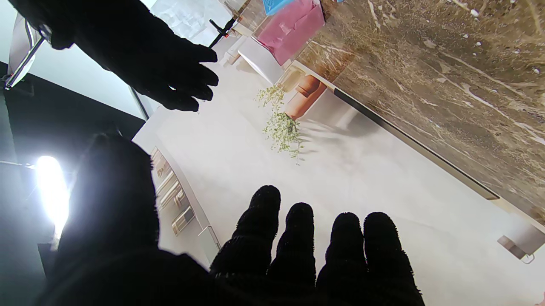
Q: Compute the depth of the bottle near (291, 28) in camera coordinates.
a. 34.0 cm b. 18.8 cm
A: a
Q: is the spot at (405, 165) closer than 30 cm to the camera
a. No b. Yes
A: a
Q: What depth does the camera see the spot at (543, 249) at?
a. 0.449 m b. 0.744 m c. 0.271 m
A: a
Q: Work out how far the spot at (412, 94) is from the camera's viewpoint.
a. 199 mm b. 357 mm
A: b
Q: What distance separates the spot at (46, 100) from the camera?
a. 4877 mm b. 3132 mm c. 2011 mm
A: b
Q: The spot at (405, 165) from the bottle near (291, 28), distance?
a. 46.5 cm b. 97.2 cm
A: a
